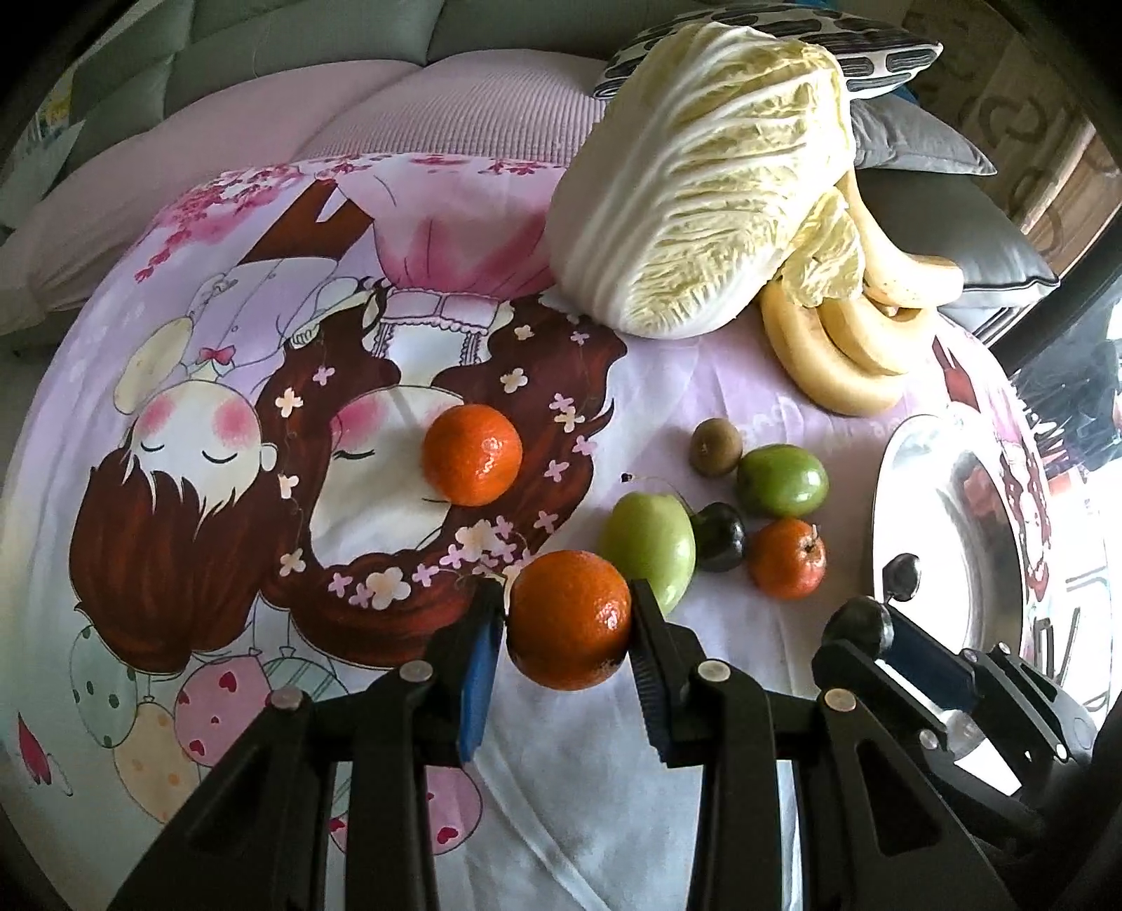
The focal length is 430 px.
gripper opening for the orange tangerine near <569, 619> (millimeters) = 31
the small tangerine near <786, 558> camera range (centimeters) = 16.6
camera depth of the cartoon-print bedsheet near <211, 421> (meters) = 0.159
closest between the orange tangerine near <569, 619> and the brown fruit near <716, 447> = orange tangerine
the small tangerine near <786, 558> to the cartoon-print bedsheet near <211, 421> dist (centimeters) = 27.6
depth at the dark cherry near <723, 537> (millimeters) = 172
